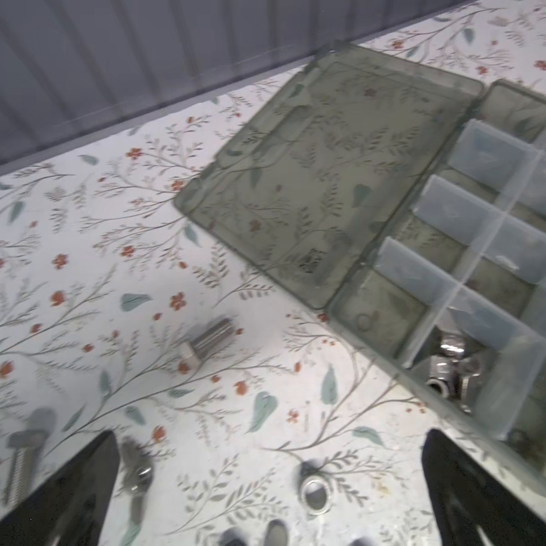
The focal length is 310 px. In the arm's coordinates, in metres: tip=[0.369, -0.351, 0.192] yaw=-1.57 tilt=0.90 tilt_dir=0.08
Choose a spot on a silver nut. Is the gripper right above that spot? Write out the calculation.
Silver nut: at (315, 494)
Where the gripper would land: (286, 433)
Error right in the picture ≈ 0.021 m
Error up in the picture ≈ -0.038 m
Picture right, in the arm's axes = (cos(yaw), sin(yaw)) = (cos(-1.57), sin(-1.57)) = (0.001, -1.000)
Picture up, in the arm's axes = (-sin(yaw), cos(yaw)) = (1.000, 0.001)
Move = error right × picture right + error up × picture up = 0.021 × (0.001, -1.000) + (-0.038) × (1.000, 0.001) = (-0.038, -0.021) m
Goal = tip + move = (0.369, -0.351) + (-0.038, -0.021) = (0.331, -0.372) m
Distance to move = √((-0.038)² + (-0.021)²) = 0.043 m
Lined up (within 0.02 m)? 0.043 ≥ 0.02, so no
